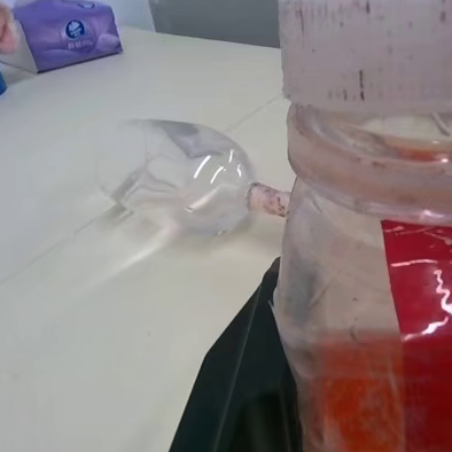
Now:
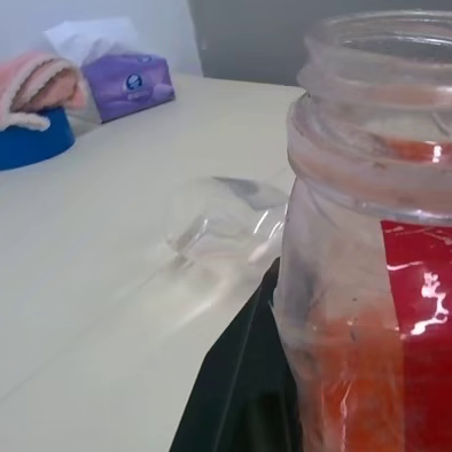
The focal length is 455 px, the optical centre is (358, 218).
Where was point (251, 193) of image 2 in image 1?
[189, 136]
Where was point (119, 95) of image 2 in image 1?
[58, 43]
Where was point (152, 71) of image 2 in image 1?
[95, 19]
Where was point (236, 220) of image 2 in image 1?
[176, 168]
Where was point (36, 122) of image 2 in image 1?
out of view
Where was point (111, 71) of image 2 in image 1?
[49, 16]
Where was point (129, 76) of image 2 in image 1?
[69, 22]
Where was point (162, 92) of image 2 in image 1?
[107, 43]
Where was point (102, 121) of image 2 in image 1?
[38, 70]
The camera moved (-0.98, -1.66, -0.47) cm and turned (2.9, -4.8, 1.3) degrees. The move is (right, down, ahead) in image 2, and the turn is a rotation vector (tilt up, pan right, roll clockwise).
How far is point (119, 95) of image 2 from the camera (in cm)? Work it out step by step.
Same point in image 1: (58, 43)
Lens distortion: too large to triangulate
Depth by eye ~ 58.9 cm
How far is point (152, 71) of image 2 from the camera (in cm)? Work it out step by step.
Same point in image 1: (95, 19)
Lens distortion: too large to triangulate
Depth by eye ~ 62.0 cm
